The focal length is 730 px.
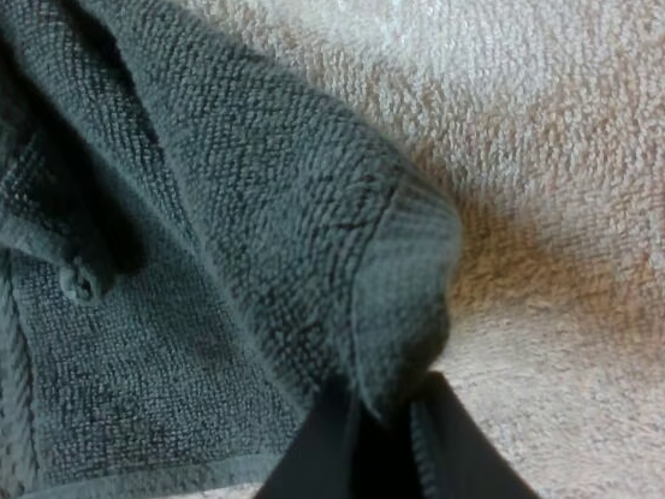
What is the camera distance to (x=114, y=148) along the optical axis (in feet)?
0.520

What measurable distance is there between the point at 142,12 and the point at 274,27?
0.160ft

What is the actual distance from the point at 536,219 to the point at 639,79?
0.131 feet

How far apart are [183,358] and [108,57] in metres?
0.071

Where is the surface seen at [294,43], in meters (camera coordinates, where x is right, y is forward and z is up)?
(-0.010, 0.195, 0.054)

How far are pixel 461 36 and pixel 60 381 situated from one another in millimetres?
131

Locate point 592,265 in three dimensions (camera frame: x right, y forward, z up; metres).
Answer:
(0.064, 0.179, -0.004)

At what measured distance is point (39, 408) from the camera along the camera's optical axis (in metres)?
0.183

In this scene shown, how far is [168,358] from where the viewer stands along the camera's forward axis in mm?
177

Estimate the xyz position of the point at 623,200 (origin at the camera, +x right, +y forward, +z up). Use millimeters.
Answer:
(70, 176, 12)

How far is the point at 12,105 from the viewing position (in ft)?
0.527

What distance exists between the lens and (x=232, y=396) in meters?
0.172

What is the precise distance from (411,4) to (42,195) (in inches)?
3.93

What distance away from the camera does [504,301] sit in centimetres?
18.7

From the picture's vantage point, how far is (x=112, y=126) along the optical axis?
0.158m

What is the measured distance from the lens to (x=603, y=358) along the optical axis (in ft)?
0.593

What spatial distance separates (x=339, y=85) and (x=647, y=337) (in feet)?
0.327

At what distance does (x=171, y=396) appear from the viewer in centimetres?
17.7
